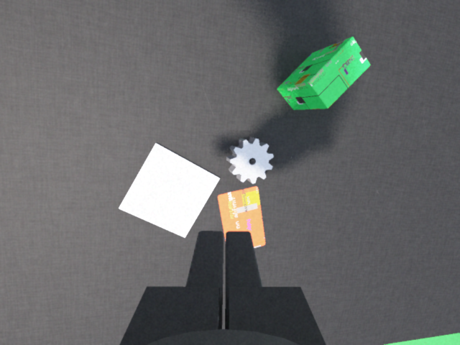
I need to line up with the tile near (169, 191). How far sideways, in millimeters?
66 millimeters left, roughly.
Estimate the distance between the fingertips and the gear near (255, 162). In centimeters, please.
Approximately 18.1 centimeters.
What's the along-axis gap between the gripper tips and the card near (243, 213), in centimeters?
19.2 centimeters forward.
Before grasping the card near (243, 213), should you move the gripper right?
Yes.
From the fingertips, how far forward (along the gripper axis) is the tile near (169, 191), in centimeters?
16.7 centimeters along the approach axis.
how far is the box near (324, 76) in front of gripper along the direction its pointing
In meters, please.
Roughly 0.134 meters.
